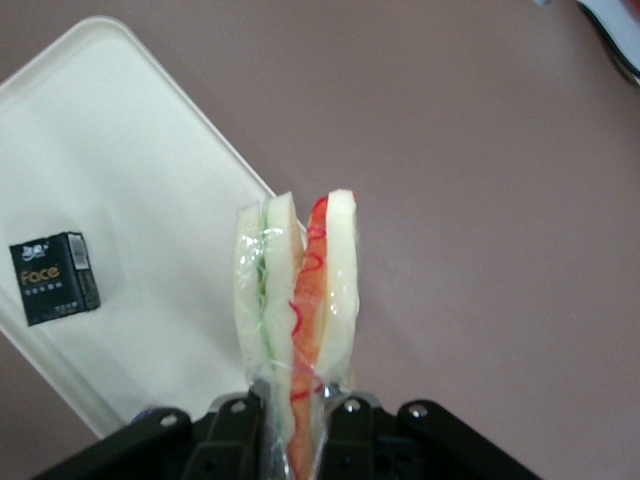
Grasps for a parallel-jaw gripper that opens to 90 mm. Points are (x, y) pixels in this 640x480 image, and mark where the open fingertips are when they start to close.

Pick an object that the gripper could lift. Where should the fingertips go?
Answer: [[41, 234], [55, 327]]

